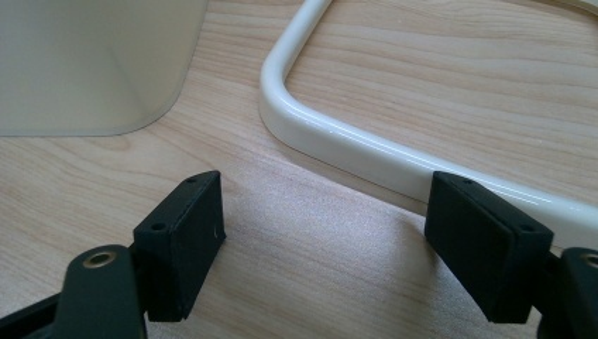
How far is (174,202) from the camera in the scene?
7.2 cm

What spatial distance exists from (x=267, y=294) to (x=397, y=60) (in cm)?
12.4

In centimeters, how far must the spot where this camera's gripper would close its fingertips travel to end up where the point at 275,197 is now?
1.8

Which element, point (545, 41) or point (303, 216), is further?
point (545, 41)

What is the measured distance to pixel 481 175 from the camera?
8.7 centimetres

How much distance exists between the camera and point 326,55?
152 mm

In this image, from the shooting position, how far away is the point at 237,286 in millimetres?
98

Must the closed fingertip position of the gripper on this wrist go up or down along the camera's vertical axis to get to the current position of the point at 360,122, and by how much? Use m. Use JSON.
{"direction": "up", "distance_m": 0.027}

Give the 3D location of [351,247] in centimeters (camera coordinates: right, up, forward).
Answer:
(1.8, -2.7, 10.4)

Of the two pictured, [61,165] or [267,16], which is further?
[267,16]

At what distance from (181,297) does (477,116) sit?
0.443 feet

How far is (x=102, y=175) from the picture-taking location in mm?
116

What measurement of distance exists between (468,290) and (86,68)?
130 mm

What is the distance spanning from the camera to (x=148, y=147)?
123mm

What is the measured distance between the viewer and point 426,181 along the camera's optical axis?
10.6cm

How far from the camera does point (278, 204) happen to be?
11.2cm

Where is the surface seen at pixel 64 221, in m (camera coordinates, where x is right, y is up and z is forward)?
(-0.082, -0.018, 0.107)

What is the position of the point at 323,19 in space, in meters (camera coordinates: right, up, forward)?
(0.014, 0.082, 0.167)

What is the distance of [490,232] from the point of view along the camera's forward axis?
0.07 metres

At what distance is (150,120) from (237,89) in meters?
0.04

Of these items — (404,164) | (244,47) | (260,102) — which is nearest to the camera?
(404,164)

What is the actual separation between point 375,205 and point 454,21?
125mm

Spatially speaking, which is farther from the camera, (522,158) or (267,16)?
(267,16)

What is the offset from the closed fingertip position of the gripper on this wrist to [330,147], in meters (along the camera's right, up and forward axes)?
(0.003, 0.015, 0.000)

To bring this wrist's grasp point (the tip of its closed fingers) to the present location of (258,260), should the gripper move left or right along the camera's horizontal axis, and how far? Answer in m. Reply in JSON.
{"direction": "left", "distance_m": 0.022}

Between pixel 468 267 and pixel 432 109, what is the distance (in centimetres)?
8.2

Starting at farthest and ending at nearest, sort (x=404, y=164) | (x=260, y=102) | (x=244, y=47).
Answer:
(x=244, y=47), (x=260, y=102), (x=404, y=164)
